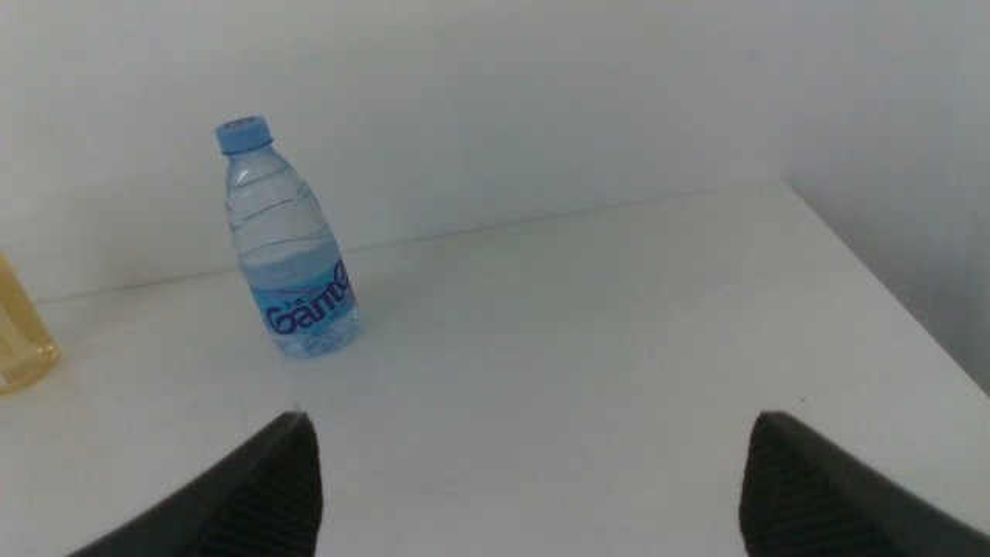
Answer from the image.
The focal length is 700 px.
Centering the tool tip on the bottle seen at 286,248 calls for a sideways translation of 145 mm left.
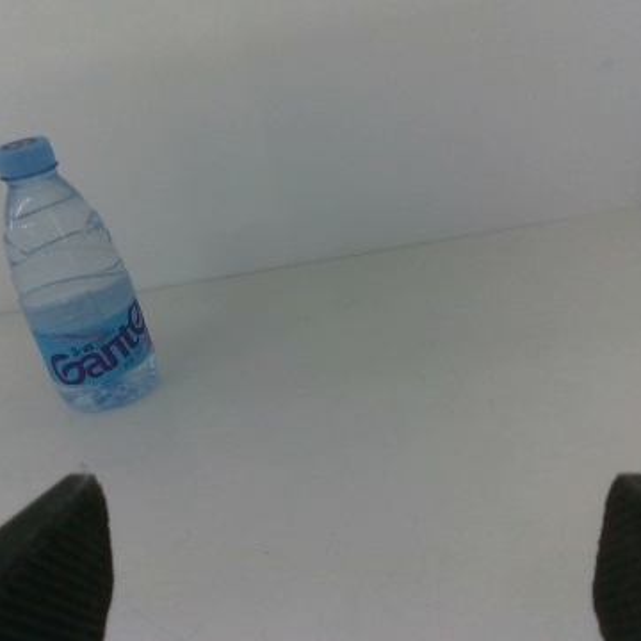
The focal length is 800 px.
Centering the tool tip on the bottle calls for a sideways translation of 141 mm left.
